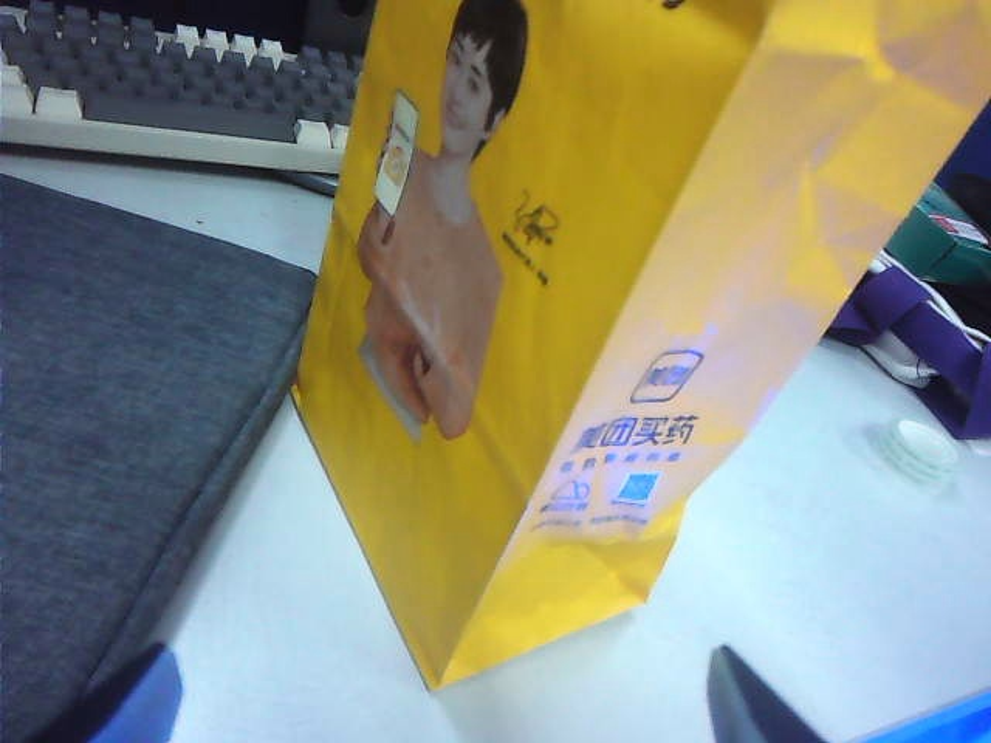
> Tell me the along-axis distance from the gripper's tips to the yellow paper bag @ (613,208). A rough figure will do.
Approx. 0.08 m.
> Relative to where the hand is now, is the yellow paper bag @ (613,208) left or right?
The yellow paper bag @ (613,208)? right.
